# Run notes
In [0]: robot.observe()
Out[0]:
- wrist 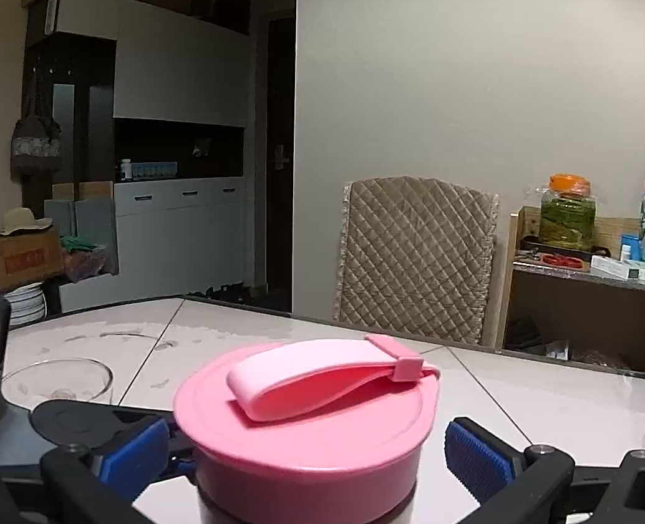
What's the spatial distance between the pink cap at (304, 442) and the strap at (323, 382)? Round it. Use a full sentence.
The Euclidean distance from the pink cap at (304, 442) to the strap at (323, 382) measures 2 cm.
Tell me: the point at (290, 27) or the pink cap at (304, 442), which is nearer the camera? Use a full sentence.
Measured from the camera, the closer of the point at (290, 27) and the pink cap at (304, 442) is the pink cap at (304, 442).
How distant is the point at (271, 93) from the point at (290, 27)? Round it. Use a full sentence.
The distance of the point at (290, 27) from the point at (271, 93) is about 51 cm.
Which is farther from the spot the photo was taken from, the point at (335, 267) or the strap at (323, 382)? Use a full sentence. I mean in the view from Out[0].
From the camera's viewpoint, the farther of the point at (335, 267) and the strap at (323, 382) is the point at (335, 267).
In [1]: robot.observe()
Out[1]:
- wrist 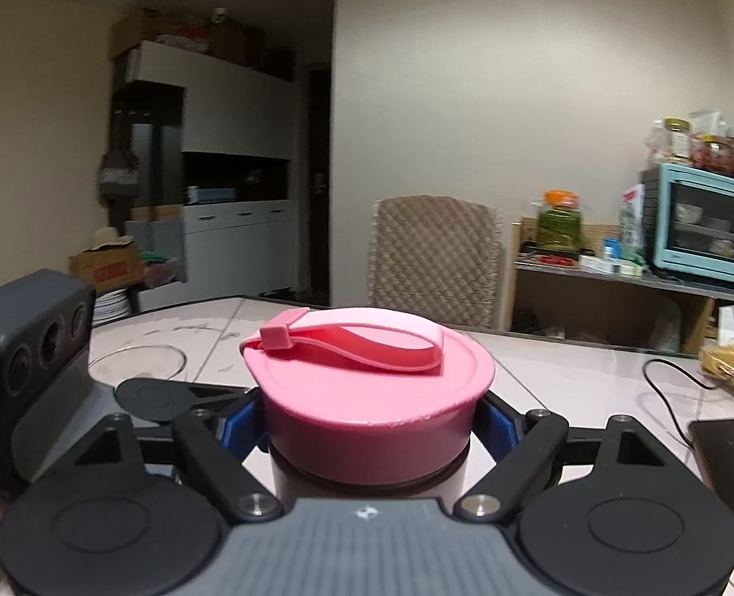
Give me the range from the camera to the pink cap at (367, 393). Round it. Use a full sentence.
The pink cap at (367, 393) lies at roughly 12 cm from the camera.
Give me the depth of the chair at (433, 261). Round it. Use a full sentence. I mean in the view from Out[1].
The z-distance from the camera to the chair at (433, 261) is 120 cm.
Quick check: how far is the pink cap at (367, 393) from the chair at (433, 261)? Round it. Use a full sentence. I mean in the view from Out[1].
A straight line from the pink cap at (367, 393) to the chair at (433, 261) would be 111 cm long.
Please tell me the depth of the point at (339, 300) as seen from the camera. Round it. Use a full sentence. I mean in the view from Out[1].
The distance between the camera and the point at (339, 300) comes out to 156 cm.
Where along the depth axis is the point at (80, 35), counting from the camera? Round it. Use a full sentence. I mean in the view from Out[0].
The point at (80, 35) sits 189 cm from the camera.
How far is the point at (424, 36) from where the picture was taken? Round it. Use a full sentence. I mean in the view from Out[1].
The image puts the point at (424, 36) at a depth of 117 cm.
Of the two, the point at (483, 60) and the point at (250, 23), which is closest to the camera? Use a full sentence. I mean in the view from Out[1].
Comparing how far the point at (483, 60) and the point at (250, 23) are from the camera, the nearer is the point at (483, 60).
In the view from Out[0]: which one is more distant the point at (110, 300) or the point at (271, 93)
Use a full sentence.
Of the point at (110, 300) and the point at (271, 93), the camera is farther from the point at (271, 93).
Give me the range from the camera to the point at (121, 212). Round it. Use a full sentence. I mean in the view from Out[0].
From the lens, the point at (121, 212) is about 230 cm away.
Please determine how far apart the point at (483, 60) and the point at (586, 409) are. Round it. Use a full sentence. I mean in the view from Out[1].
The point at (483, 60) and the point at (586, 409) are 123 cm apart.
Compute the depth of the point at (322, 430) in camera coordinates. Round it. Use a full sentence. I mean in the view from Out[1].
Along the camera's viewing axis, the point at (322, 430) is 10 cm out.
